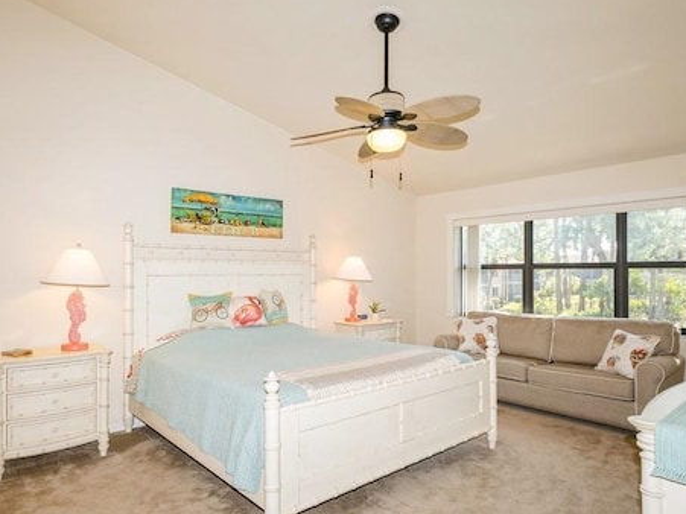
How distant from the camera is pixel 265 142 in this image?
4.84m

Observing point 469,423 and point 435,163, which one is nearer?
point 469,423

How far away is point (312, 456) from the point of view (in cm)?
231

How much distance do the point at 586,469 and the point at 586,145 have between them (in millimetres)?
2900

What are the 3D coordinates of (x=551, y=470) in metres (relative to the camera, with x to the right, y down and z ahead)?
(1.38, 1.43, 3.12)

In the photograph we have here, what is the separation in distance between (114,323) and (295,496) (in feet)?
7.75

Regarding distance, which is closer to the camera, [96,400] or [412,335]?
[96,400]

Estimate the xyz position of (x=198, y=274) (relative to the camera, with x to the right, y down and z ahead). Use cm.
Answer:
(-136, 17, 420)

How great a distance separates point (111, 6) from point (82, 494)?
334cm

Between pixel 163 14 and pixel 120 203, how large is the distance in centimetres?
152

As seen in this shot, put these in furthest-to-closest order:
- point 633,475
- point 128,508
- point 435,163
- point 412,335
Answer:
1. point 412,335
2. point 435,163
3. point 633,475
4. point 128,508

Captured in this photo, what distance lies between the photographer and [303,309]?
5031 millimetres

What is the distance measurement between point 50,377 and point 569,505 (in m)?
3.35

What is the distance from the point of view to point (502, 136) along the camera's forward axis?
4502 millimetres

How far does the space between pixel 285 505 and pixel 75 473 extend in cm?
169

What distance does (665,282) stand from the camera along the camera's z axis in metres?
4.77

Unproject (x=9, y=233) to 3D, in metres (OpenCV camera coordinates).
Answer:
(-2.47, -0.17, 3.24)

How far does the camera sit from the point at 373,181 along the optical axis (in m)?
6.02

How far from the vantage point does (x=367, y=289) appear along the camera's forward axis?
5.89 meters

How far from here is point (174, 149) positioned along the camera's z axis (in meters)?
4.15

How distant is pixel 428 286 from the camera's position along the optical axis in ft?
21.2

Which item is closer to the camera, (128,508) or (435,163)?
(128,508)

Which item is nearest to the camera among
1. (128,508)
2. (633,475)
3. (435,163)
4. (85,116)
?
(128,508)
